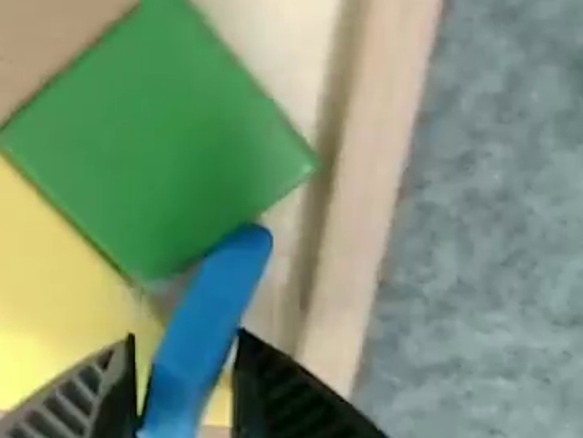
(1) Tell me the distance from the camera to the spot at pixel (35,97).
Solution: around 11.1 cm
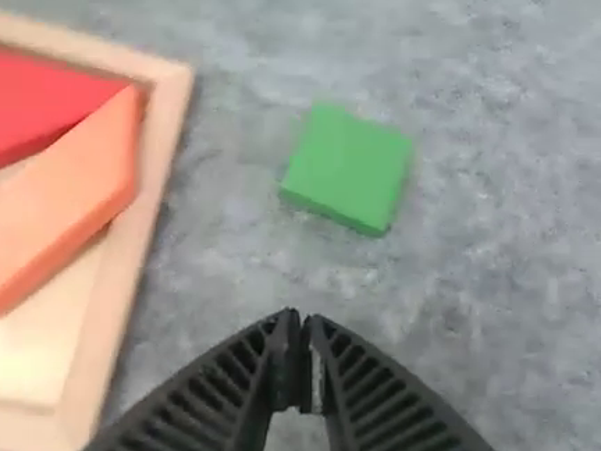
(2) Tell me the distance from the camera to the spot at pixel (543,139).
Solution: around 23.8 cm
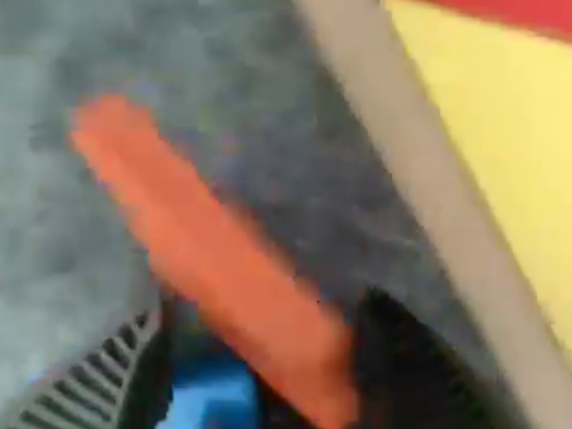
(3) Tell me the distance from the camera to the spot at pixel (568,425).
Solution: around 12.8 cm
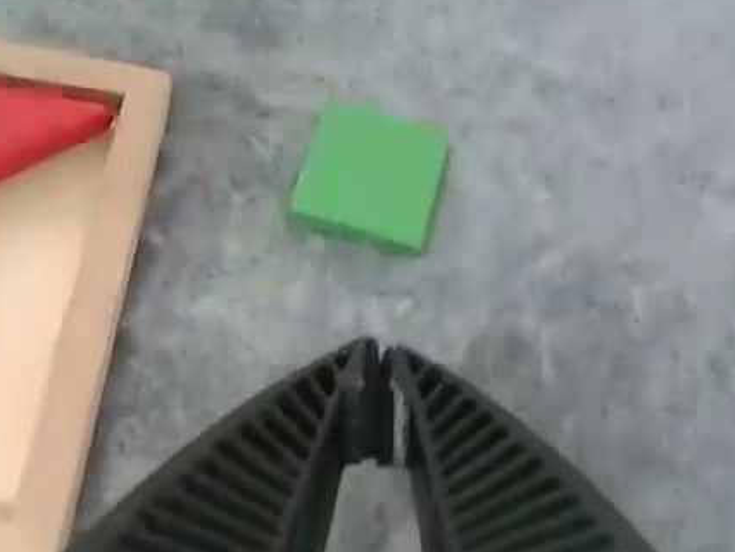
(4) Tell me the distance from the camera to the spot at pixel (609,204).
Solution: around 22.5 cm
